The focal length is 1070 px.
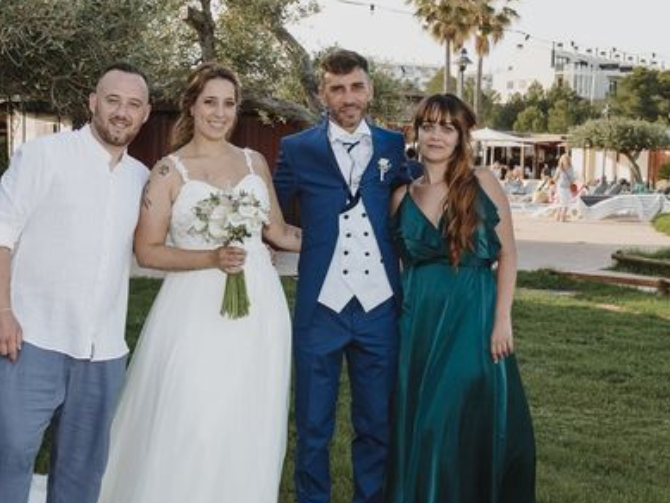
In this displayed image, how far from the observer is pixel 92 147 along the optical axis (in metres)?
3.80

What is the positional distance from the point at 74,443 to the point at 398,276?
147 cm

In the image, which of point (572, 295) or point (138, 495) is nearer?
point (138, 495)

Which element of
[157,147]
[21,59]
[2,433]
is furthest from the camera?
[157,147]

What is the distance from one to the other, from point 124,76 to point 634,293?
35.2 feet

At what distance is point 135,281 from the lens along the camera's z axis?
1297cm

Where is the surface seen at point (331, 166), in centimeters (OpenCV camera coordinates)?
(-2, -35, 435)

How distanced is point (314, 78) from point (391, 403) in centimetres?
1530

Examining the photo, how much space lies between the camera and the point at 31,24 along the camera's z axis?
7.09 m

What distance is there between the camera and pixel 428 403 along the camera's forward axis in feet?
14.3

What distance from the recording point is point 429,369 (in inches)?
171

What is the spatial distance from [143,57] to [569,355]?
4.40 metres

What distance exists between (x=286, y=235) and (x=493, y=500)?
140cm

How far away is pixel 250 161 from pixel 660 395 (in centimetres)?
484

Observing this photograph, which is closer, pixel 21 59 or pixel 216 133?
pixel 216 133

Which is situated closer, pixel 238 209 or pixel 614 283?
pixel 238 209

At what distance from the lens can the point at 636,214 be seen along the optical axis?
96.3 feet

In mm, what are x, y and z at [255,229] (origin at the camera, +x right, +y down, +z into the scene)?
(-306, -83, 4106)

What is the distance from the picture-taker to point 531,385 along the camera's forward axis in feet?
27.0

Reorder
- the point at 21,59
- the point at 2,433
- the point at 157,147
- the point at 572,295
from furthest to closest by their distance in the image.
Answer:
the point at 157,147, the point at 572,295, the point at 21,59, the point at 2,433

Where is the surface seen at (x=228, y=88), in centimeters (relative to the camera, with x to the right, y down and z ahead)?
(-42, -63, 417)

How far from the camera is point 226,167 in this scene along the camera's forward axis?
424cm

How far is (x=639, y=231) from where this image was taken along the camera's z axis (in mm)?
25088
